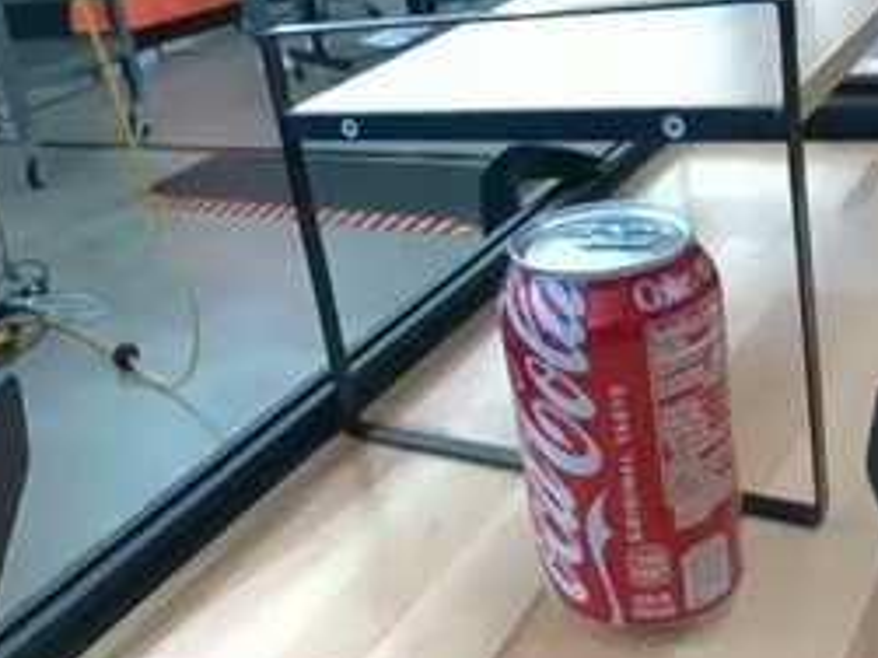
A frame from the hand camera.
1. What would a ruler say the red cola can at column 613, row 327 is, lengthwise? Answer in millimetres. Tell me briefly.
127 millimeters, roughly.
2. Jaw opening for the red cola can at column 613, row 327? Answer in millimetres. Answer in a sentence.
My estimate is 59 millimeters.
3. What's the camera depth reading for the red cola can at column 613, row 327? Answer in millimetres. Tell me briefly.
About 310 millimeters from the camera.
